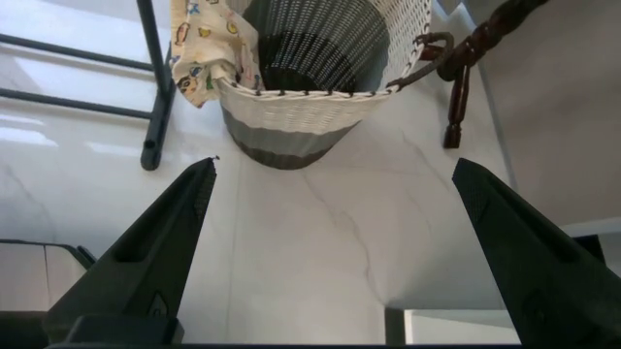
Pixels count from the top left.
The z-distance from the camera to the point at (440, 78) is 45.4 in.
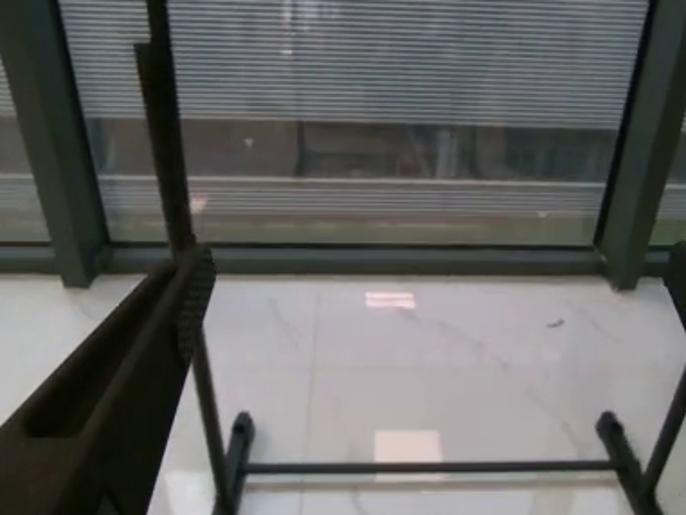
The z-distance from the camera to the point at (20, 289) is 63.3 in.
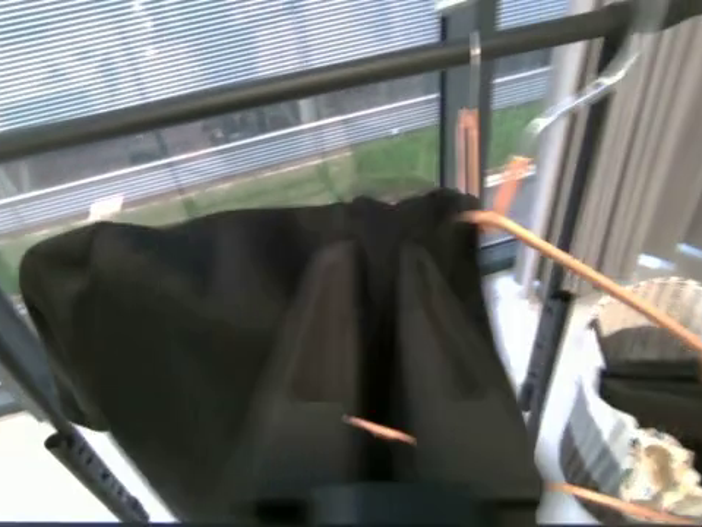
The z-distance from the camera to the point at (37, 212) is 49.5 in.
